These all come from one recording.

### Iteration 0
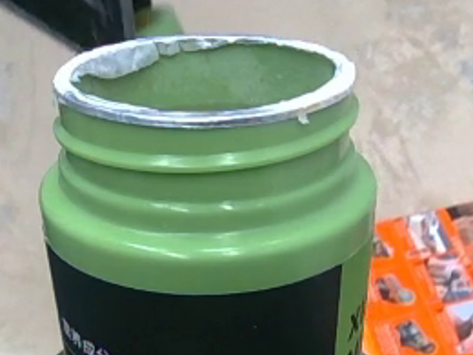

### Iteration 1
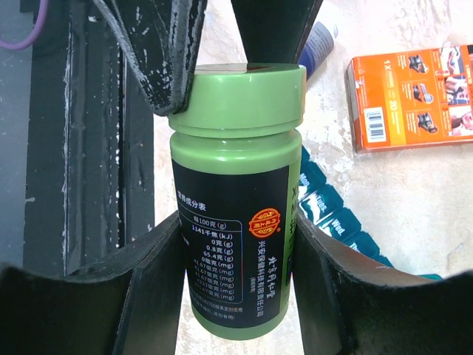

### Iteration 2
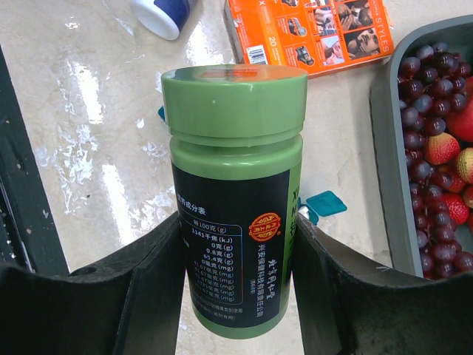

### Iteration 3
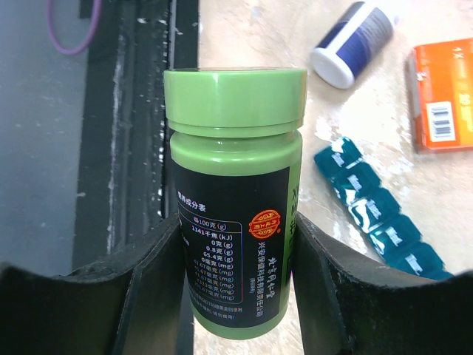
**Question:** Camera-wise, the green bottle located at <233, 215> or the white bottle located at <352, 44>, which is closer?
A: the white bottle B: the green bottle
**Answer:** B

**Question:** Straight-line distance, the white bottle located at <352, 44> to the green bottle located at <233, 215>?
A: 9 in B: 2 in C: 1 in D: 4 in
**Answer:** A

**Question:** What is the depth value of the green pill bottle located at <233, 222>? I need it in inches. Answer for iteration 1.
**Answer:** 4 in

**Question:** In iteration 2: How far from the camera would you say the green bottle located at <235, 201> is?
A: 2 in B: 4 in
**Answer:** B

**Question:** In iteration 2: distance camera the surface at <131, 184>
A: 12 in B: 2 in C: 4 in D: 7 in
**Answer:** A

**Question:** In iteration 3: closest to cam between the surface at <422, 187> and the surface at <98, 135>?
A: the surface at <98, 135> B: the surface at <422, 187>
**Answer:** B

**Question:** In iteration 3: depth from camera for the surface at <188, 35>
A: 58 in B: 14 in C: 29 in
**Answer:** B

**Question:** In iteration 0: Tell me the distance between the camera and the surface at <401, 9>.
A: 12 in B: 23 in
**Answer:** B

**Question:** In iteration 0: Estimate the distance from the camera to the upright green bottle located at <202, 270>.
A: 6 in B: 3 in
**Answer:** B

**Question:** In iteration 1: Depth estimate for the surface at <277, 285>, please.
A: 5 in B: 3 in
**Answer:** A

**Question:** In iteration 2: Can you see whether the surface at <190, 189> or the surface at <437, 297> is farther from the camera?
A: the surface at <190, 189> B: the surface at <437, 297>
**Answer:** A

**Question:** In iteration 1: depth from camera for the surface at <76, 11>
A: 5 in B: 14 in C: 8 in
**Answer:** B

